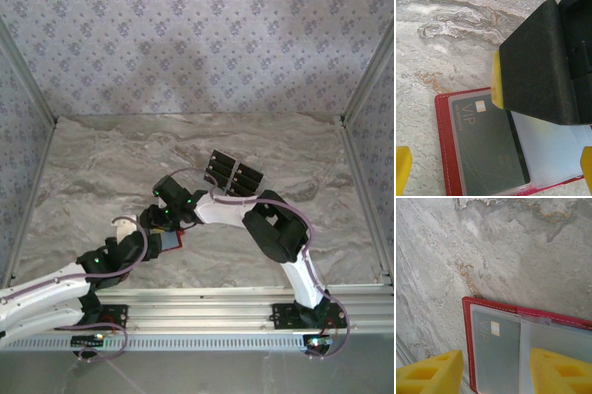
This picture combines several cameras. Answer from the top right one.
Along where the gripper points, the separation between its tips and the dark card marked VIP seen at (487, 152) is 48 mm.
